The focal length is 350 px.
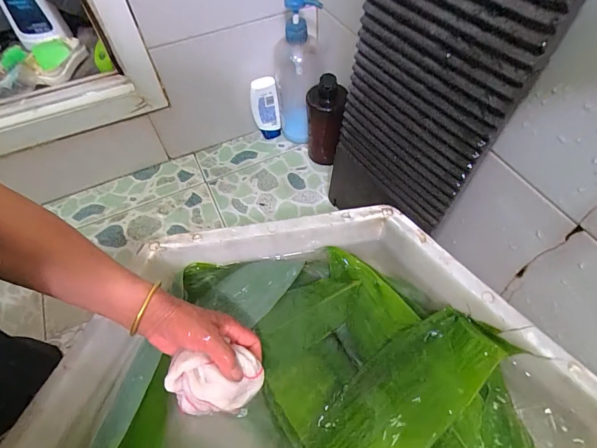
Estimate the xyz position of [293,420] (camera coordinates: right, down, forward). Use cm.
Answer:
(-0.6, 21.7, 38.8)

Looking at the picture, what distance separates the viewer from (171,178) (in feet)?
2.247

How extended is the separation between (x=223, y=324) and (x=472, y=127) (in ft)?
1.058

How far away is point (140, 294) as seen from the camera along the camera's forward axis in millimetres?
349

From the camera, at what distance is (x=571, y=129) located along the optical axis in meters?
0.287

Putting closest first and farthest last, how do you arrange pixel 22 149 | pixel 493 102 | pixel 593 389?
1. pixel 493 102
2. pixel 593 389
3. pixel 22 149

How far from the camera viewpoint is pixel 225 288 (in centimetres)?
46.1

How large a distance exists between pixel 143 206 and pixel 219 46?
32.8cm

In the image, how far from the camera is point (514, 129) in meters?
0.337

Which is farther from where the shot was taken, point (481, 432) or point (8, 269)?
point (481, 432)

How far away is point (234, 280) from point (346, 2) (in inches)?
21.43

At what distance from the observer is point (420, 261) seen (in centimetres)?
44.4

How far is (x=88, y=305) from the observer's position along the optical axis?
342 mm

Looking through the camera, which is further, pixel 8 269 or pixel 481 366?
pixel 481 366

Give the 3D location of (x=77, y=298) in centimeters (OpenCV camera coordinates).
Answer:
(-21.2, 7.1, 33.6)

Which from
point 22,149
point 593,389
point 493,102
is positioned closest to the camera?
point 493,102

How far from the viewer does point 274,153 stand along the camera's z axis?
2.330 feet

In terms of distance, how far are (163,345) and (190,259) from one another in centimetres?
13.0

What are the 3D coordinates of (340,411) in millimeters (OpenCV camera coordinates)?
(45, 204, 381)

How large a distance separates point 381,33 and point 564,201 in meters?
0.243

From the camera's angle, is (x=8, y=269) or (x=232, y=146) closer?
(x=8, y=269)

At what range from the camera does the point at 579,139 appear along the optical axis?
28.5 cm

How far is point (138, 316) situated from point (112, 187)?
0.411 m
